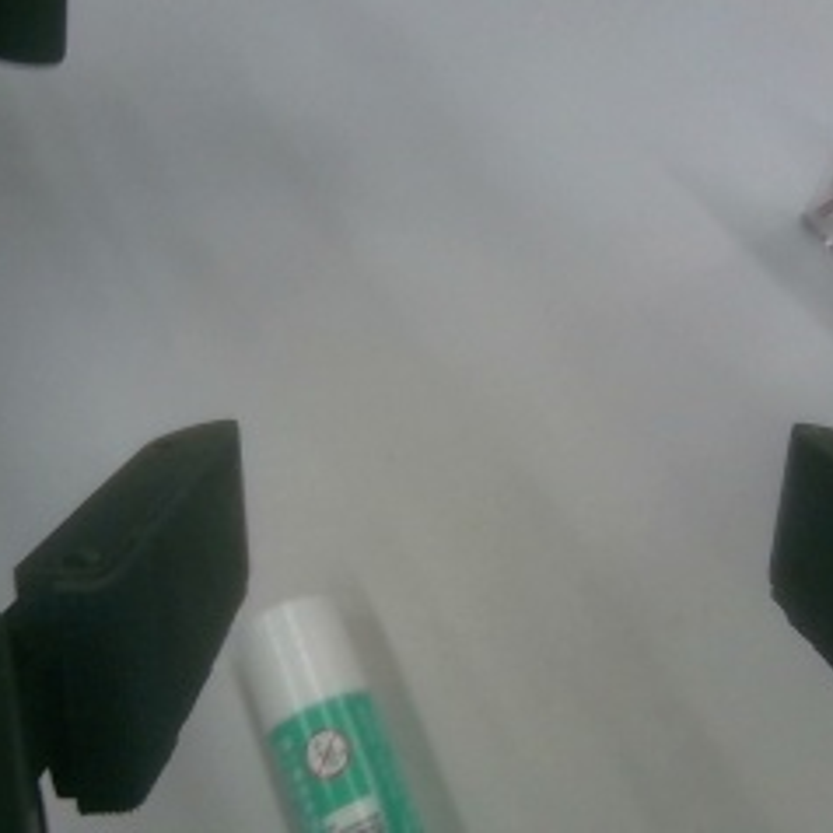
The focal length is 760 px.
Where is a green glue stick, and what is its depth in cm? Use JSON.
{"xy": [320, 722], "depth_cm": 16.8}
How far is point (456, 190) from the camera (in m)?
0.282
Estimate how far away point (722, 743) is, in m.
0.189
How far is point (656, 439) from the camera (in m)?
0.231
